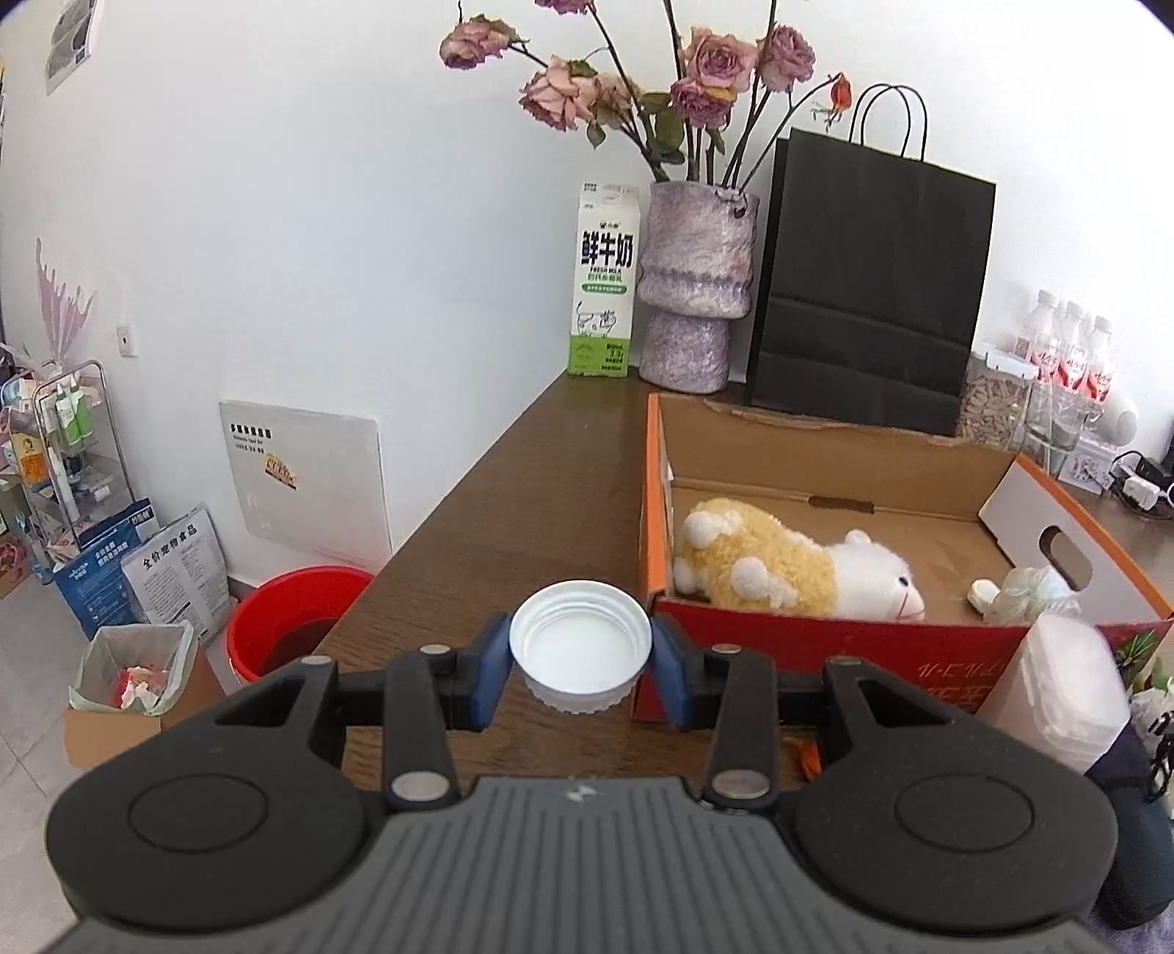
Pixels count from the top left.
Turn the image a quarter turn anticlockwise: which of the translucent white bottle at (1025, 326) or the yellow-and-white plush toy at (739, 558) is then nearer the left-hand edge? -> The translucent white bottle
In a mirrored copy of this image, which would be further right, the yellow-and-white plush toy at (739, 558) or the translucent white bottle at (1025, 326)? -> The yellow-and-white plush toy
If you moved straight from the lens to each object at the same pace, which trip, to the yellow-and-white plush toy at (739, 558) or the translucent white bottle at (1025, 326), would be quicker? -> The yellow-and-white plush toy
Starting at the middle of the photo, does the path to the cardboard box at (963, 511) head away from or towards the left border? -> Away from
